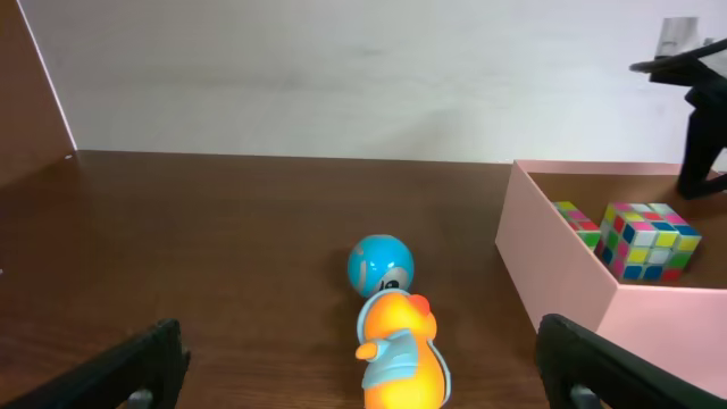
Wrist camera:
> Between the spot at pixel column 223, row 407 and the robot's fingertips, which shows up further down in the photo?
The spot at pixel column 223, row 407.
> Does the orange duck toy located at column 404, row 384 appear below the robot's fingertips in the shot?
Yes.
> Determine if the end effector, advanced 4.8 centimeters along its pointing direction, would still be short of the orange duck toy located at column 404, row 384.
Yes.
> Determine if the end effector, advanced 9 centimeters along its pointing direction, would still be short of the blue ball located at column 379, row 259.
Yes.
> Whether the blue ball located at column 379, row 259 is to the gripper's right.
Yes.
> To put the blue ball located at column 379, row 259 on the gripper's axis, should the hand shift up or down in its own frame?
Down.
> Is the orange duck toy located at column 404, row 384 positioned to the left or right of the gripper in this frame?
right
